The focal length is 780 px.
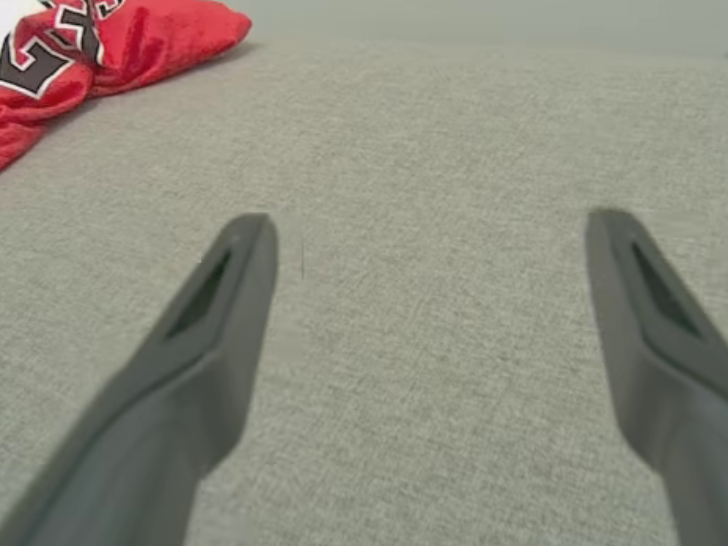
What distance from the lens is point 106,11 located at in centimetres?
51.3

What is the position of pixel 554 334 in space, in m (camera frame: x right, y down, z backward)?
(0.061, 0.019, -0.248)

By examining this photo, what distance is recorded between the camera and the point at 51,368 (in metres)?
0.292

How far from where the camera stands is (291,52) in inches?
19.58

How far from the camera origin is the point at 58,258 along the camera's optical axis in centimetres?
34.3

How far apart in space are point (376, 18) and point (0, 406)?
65.2 centimetres

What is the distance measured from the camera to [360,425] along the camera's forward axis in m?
0.240

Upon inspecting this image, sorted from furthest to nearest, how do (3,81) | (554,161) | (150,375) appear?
(3,81)
(554,161)
(150,375)

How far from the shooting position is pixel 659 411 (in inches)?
3.28

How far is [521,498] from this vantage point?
0.692 ft

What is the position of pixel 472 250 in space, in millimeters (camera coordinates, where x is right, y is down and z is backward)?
(41, -8, -287)

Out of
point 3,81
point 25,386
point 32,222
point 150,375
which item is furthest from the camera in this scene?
point 3,81

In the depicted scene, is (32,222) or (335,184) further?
(32,222)

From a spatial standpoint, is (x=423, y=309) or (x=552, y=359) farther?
(x=423, y=309)

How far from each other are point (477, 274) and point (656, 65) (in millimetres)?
201

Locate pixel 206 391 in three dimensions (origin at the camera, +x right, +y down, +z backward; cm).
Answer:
(-1.7, 1.2, -8.7)

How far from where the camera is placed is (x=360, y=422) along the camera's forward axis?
240mm

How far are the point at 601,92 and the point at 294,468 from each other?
243 mm

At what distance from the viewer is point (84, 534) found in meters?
0.070

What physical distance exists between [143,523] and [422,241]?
0.231 meters

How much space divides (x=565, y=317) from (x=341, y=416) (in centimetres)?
7.8

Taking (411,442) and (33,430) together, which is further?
(33,430)

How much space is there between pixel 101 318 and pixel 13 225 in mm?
103
